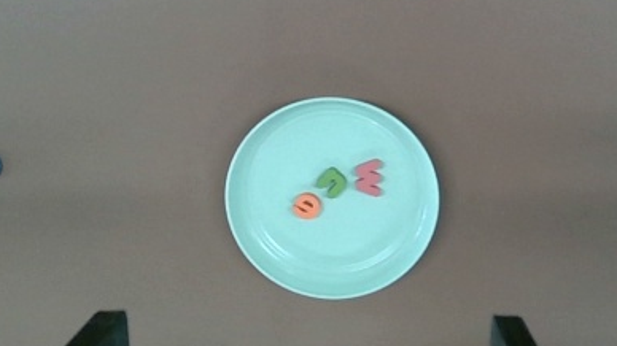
**Question:** Grasp planning: width of the blue plate at (304, 162)?
1) 38.7 cm 2) 19.7 cm
**Answer:** 2)

**Question:** From this vantage point, how far off is the blue plate at (304, 162)?
1) 127.6 cm 2) 58.3 cm
**Answer:** 2)

